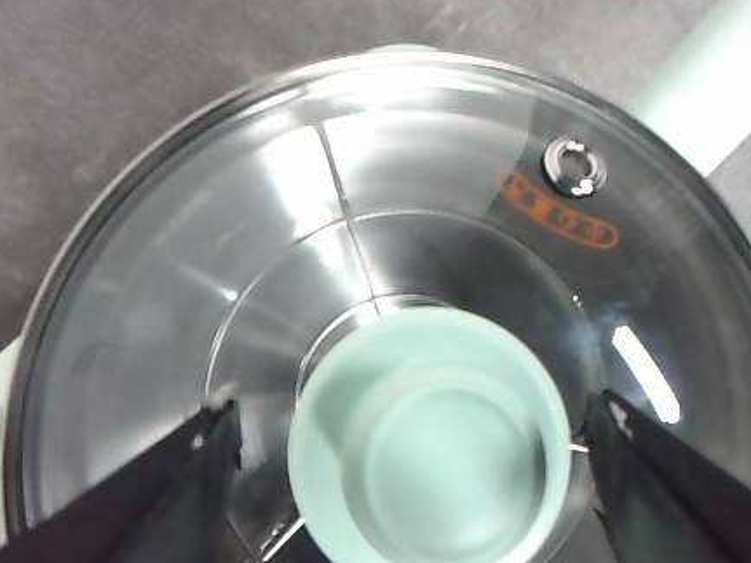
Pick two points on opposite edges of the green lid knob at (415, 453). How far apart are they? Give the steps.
True span ~ 4.8 cm
Edges: (288, 453), (572, 453)
Span in pixels = 572 - 288 = 284 px
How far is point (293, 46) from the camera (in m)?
0.315
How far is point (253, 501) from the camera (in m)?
0.194
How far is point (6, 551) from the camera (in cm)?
8.1
